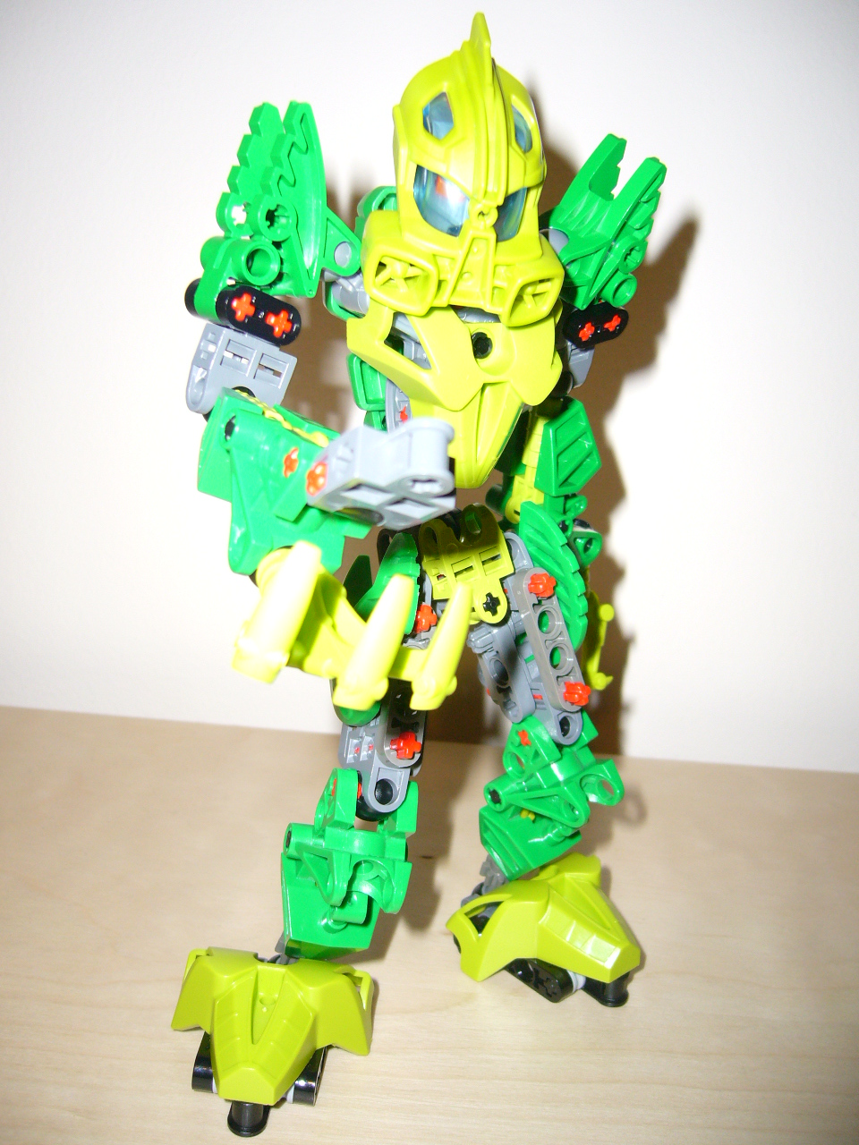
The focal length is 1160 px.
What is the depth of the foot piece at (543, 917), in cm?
26.8
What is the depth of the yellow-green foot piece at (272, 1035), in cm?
23.2
